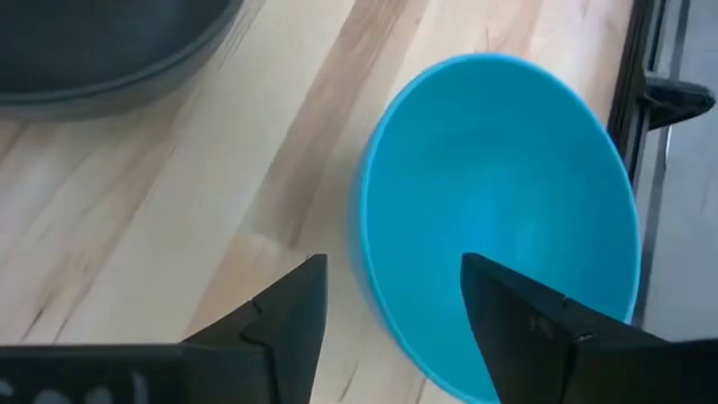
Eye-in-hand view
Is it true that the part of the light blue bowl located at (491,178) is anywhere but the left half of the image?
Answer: yes
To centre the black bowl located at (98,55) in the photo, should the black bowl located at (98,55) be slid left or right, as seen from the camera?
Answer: right
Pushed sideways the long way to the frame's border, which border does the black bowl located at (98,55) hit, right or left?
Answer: right
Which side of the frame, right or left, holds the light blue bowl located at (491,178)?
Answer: right
